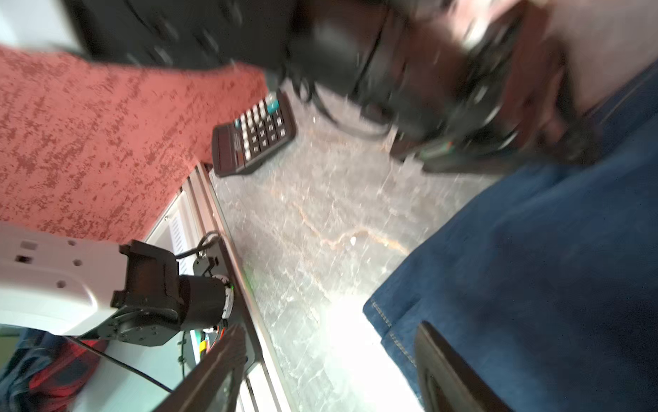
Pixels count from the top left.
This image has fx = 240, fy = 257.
From the camera's point of view, is pixel (78, 383) or pixel (401, 190) farther away? Answer in a sentence. Answer: Of pixel (401, 190) and pixel (78, 383), the more distant from the viewpoint is pixel (78, 383).
Depth estimate for pixel (385, 65), please. Measure in centimeters. Tell me briefly. Answer: Pixel (385, 65) lies at roughly 12.2 centimetres from the camera.
Compare pixel (241, 41) with pixel (464, 222): which one is closer to the camera? Answer in a sentence. Answer: Between pixel (241, 41) and pixel (464, 222), the one that comes first in depth is pixel (241, 41).
Distance, pixel (464, 222) to pixel (241, 41)? Measure in centimeters. Tell me briefly. Answer: The distance from pixel (464, 222) to pixel (241, 41) is 19.6 centimetres.
Taking depth into account, what's the distance between pixel (401, 190) and pixel (78, 383)? Measure in centimeters. Tell me briefly. Answer: The Euclidean distance from pixel (401, 190) to pixel (78, 383) measures 73.5 centimetres.
depth from camera for pixel (363, 163)
Measure in centimeters. Answer in a sentence. Answer: From the viewpoint of this photo, pixel (363, 163) is 28.9 centimetres away.
Say the depth of pixel (310, 286). Measure in centimeters. Tell me briefly. Answer: Along the camera's viewing axis, pixel (310, 286) is 27.9 centimetres out.
